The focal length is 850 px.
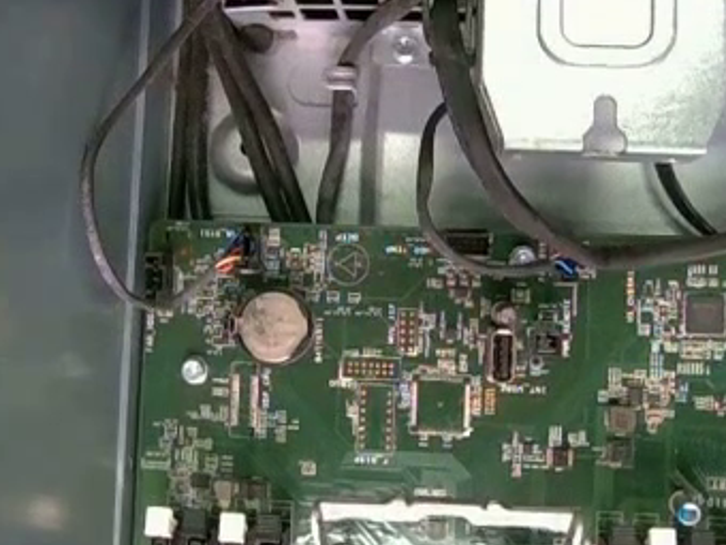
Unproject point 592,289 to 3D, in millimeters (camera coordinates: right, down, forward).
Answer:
(66, 5, 240)

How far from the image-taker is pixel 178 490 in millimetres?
250

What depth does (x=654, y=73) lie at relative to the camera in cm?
16.0

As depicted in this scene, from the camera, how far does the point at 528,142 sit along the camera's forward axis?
16.2cm

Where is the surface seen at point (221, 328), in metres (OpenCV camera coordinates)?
(-0.042, 0.016, 0.250)

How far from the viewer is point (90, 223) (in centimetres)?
21.1

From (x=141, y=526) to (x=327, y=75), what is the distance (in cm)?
14.5

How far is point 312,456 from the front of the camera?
247mm

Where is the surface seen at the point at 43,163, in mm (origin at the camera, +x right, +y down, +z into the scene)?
(-73, -25, 193)

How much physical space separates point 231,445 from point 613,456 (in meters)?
0.11

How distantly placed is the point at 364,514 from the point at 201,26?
0.499 feet

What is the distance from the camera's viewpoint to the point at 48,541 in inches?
8.00

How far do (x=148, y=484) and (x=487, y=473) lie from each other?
0.325 feet

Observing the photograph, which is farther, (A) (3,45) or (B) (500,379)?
(B) (500,379)

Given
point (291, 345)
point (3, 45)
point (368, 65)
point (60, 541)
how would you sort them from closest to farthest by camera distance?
point (3, 45) < point (60, 541) < point (291, 345) < point (368, 65)

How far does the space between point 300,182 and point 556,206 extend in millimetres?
79

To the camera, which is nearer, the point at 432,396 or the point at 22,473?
the point at 22,473

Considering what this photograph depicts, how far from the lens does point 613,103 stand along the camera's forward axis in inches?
6.33

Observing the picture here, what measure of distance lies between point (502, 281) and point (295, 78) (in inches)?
3.65

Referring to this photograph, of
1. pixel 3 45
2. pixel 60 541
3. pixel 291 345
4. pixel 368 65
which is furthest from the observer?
pixel 368 65

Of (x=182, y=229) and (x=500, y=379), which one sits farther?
(x=182, y=229)

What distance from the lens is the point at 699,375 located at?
9.31 inches

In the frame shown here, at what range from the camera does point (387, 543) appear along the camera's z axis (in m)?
0.24
